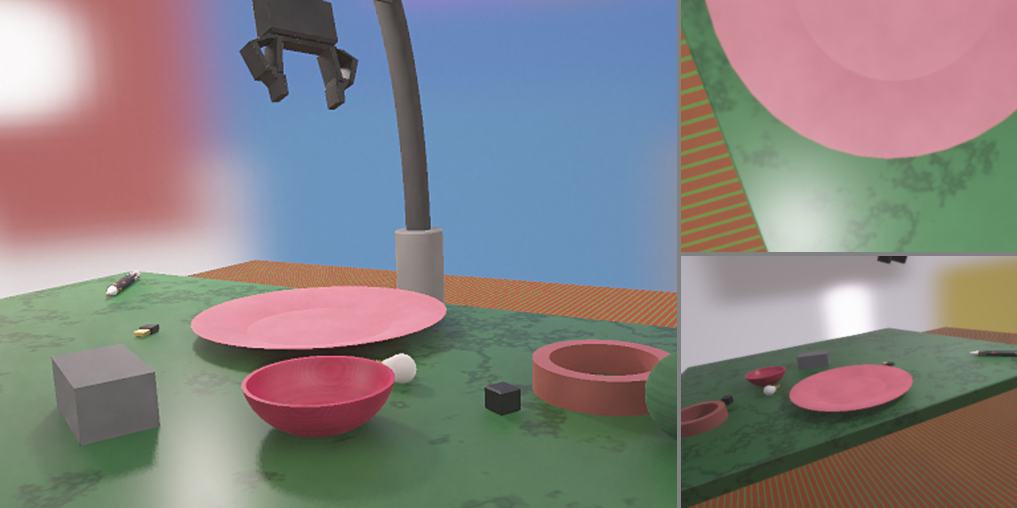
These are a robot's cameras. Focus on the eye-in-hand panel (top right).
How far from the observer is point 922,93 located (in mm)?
347

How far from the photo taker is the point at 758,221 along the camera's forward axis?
368 mm

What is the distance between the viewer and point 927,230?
0.392m

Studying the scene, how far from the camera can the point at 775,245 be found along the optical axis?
14.82 inches

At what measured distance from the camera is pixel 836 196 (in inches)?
14.59

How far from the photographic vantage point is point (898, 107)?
1.134 feet

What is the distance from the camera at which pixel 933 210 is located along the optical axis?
387mm

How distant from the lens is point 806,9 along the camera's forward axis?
1.056ft
